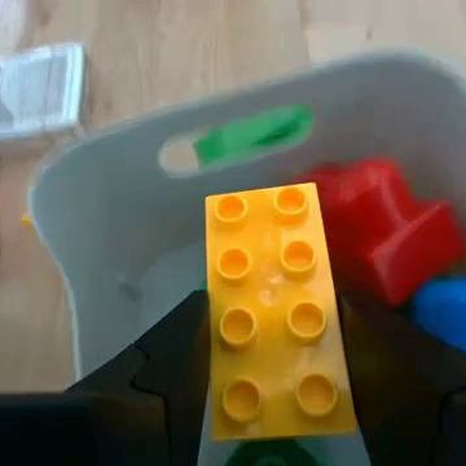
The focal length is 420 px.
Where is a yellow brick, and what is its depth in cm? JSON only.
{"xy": [278, 381], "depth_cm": 9.2}
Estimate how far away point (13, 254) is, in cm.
21.6
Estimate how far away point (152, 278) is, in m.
0.196
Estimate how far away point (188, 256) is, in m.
0.198
